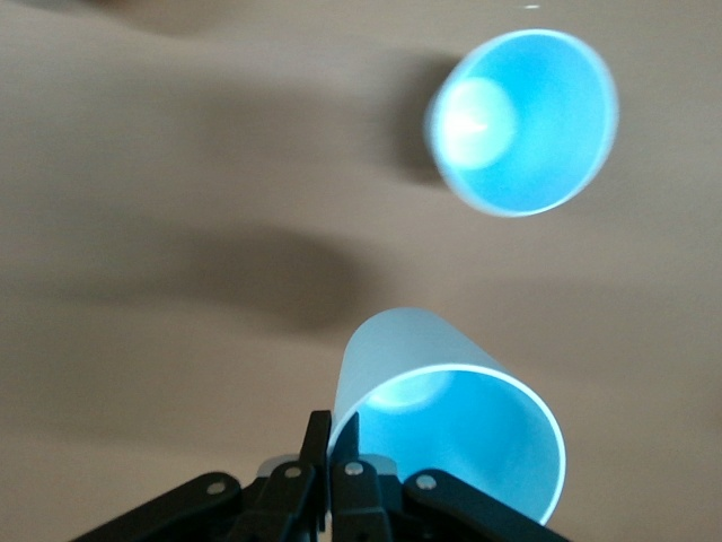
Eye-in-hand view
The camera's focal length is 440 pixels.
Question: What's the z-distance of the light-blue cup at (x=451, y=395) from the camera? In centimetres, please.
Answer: Looks like 21.0 centimetres.

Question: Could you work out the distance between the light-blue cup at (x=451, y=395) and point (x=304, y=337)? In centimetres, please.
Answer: Estimated: 13.6 centimetres.

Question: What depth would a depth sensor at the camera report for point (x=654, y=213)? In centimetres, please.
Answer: Close to 29.6 centimetres.

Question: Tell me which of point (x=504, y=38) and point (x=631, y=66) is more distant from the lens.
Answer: That's point (x=631, y=66).

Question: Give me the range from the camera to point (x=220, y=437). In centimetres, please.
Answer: Point (x=220, y=437) sits about 34.1 centimetres away.

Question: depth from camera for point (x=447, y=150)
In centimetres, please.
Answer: Close to 27.2 centimetres.

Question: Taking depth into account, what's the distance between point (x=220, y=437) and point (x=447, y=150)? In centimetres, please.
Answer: Estimated: 27.2 centimetres.

